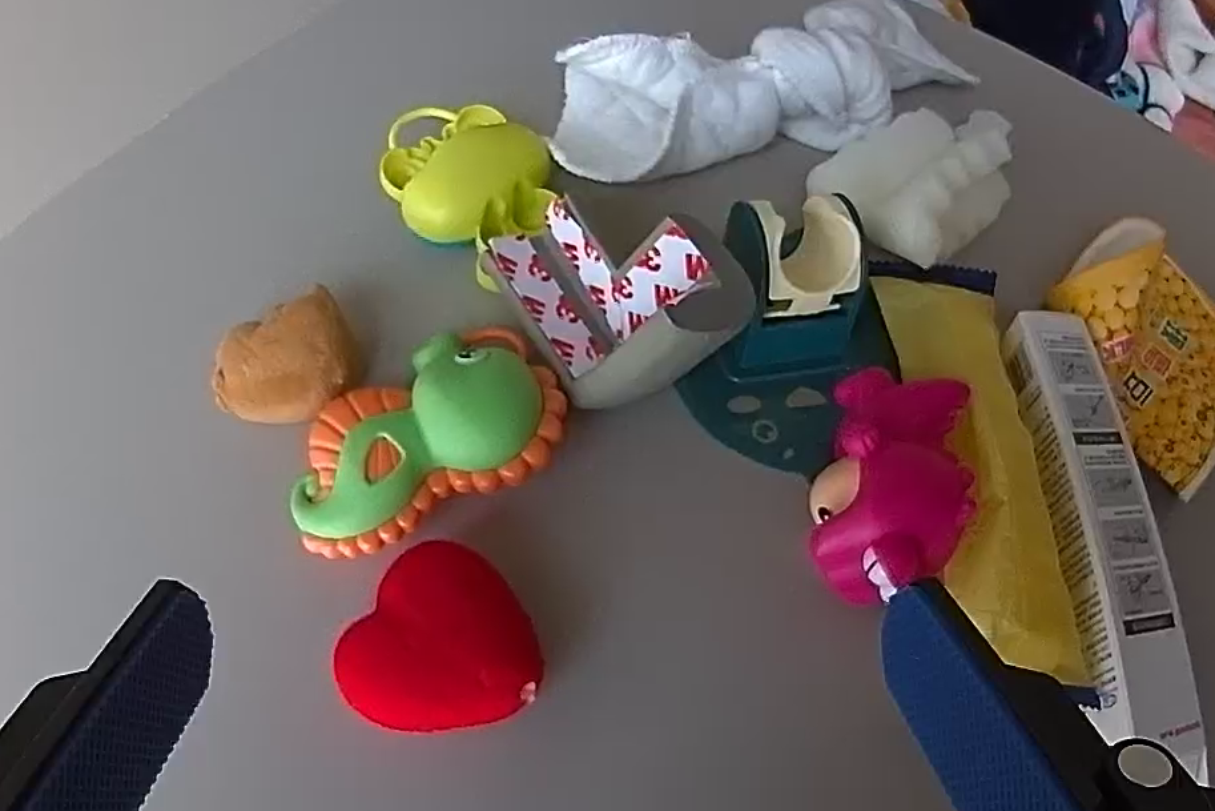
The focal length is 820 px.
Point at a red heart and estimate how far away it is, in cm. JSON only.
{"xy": [438, 638], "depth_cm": 18.0}
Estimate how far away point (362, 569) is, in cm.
21.2
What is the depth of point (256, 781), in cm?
17.8
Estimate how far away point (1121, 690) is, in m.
0.156
